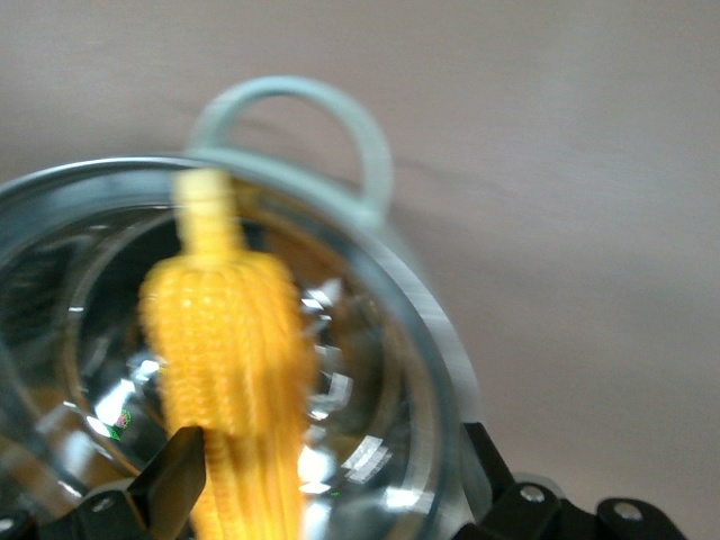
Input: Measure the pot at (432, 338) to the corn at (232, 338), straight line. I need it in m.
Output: 0.075 m
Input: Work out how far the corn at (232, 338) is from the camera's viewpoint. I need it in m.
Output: 0.149 m
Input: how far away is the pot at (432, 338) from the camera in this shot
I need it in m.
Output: 0.170 m
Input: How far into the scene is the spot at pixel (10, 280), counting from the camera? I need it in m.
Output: 0.199 m
